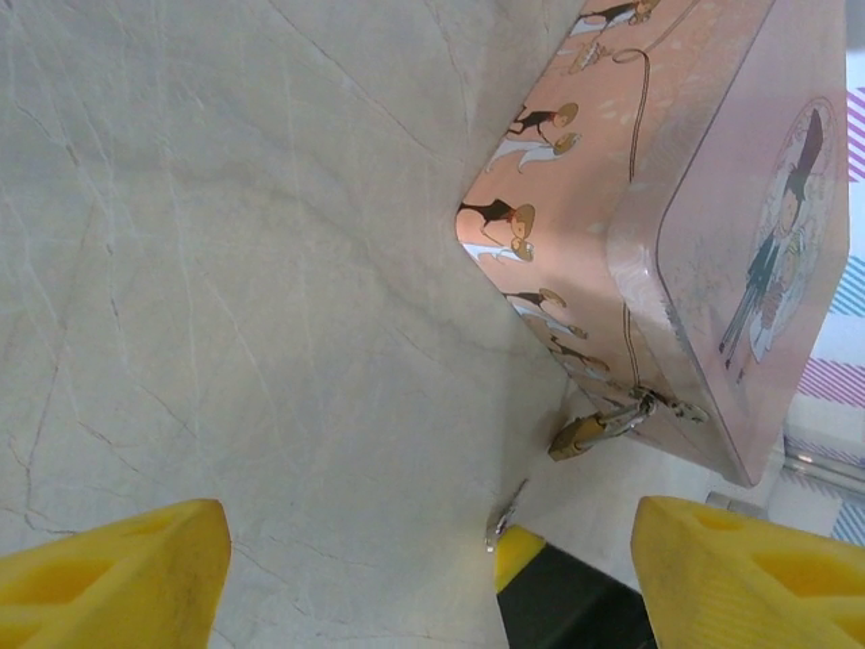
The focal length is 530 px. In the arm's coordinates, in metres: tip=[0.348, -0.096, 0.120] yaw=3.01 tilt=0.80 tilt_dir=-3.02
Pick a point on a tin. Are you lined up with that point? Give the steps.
Tin: pixel (730, 231)
Where the gripper would land if it went straight down: (195, 378)
Error right in the image ~ 0.167 m
Error up in the image ~ 0.038 m
Image right, in the arm's axes = (cos(yaw), sin(yaw)) = (cos(3.01), sin(3.01)) = (-0.991, 0.131)
Image up, in the arm's axes = (-sin(yaw), cos(yaw)) = (-0.131, -0.991)
Move = error right * image right + error up * image up = 0.167 * (-0.991, 0.131) + 0.038 * (-0.131, -0.991) = (-0.170, -0.016) m
Target = tip + move = (0.348, -0.096) + (-0.170, -0.016) = (0.178, -0.112) m
Distance to move = sqrt((-0.170)**2 + (-0.016)**2) = 0.171 m
Lined up (within 0.02 m)? 0.171 >= 0.02, so no
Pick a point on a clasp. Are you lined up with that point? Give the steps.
Clasp: pixel (662, 403)
Where the gripper would land if it went straight down: (195, 378)
Error right in the image ~ 0.187 m
Error up in the image ~ -0.045 m
Image right, in the arm's axes = (cos(yaw), sin(yaw)) = (cos(3.01), sin(3.01)) = (-0.991, 0.131)
Image up, in the arm's axes = (-sin(yaw), cos(yaw)) = (-0.131, -0.991)
Move = error right * image right + error up * image up = 0.187 * (-0.991, 0.131) + (-0.045) * (-0.131, -0.991) = (-0.179, 0.069) m
Target = tip + move = (0.348, -0.096) + (-0.179, 0.069) = (0.169, -0.027) m
Distance to move = sqrt((-0.179)**2 + 0.069**2) = 0.192 m
Lined up (within 0.02 m)? 0.192 >= 0.02, so no
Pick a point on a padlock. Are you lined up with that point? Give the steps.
Padlock: pixel (579, 436)
Where the gripper would land if it went straight down: (195, 378)
Error right in the image ~ 0.188 m
Error up in the image ~ -0.078 m
Image right, in the arm's axes = (cos(yaw), sin(yaw)) = (cos(3.01), sin(3.01)) = (-0.991, 0.131)
Image up, in the arm's axes = (-sin(yaw), cos(yaw)) = (-0.131, -0.991)
Move = error right * image right + error up * image up = 0.188 * (-0.991, 0.131) + (-0.078) * (-0.131, -0.991) = (-0.176, 0.102) m
Target = tip + move = (0.348, -0.096) + (-0.176, 0.102) = (0.172, 0.006) m
Distance to move = sqrt((-0.176)**2 + 0.102**2) = 0.203 m
Lined up (within 0.02 m)? 0.203 >= 0.02, so no
